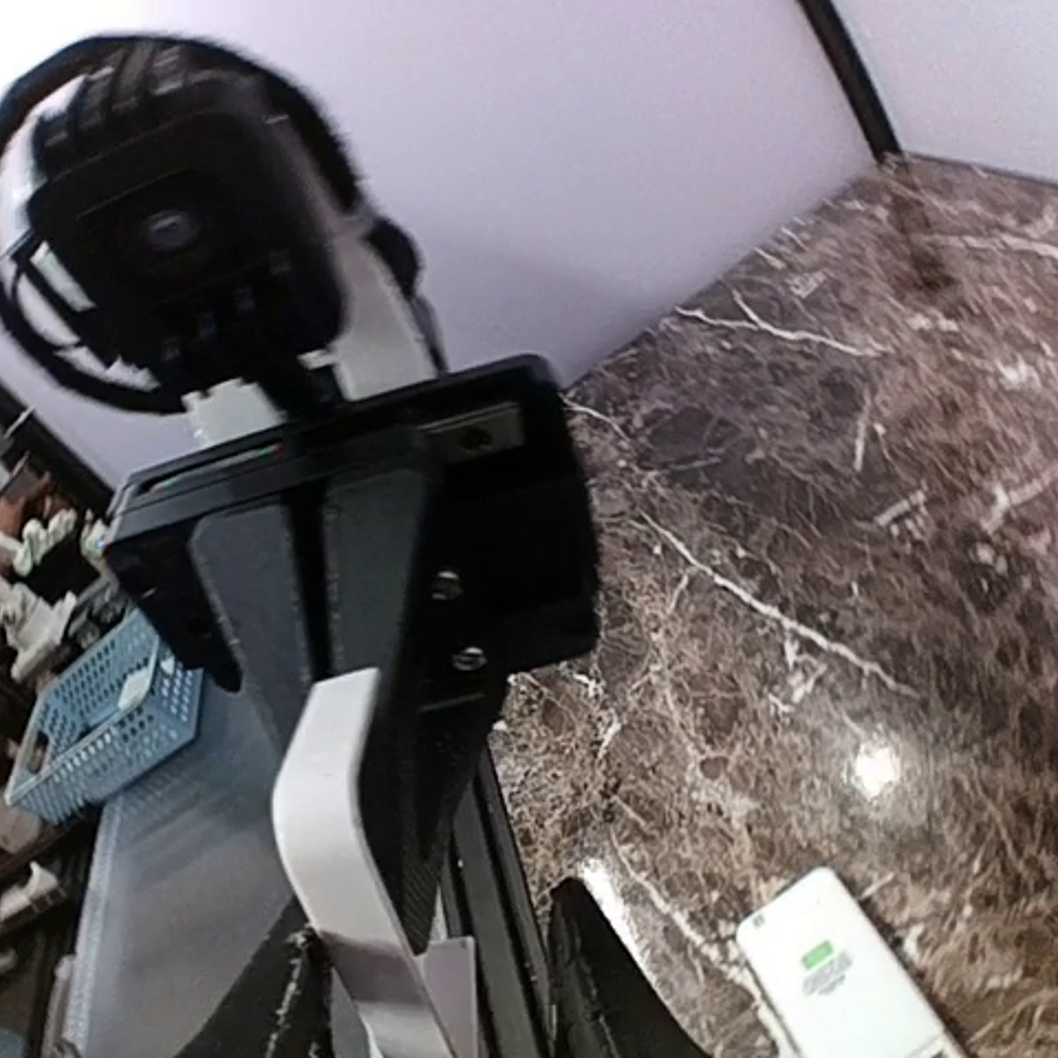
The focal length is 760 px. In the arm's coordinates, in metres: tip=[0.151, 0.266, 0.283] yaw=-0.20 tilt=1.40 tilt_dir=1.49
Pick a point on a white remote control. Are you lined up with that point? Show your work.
White remote control: pixel (843, 997)
Going straight down, the gripper lands at: (440, 913)
Offset right in the picture ≈ 0.017 m
Offset up in the picture ≈ 0.031 m (measured parallel to the ground, though from here the point appears below the landing spot)
Picture right, in the arm's axes = (cos(yaw), sin(yaw)) = (cos(-0.20), sin(-0.20)) = (0.980, -0.199)
Picture up, in the arm's axes = (-sin(yaw), cos(yaw)) = (0.199, 0.980)
Move = offset right * picture right + offset up * picture up = 0.017 * (0.980, -0.199) + 0.031 * (0.199, 0.980) = (0.023, 0.027) m
Goal = tip + move = (0.151, 0.266) + (0.023, 0.027) = (0.174, 0.293) m
Length of the move = sqrt(0.023^2 + 0.027^2) = 0.035 m
Lined up (within 0.02 m)? 0.035 >= 0.02, so no
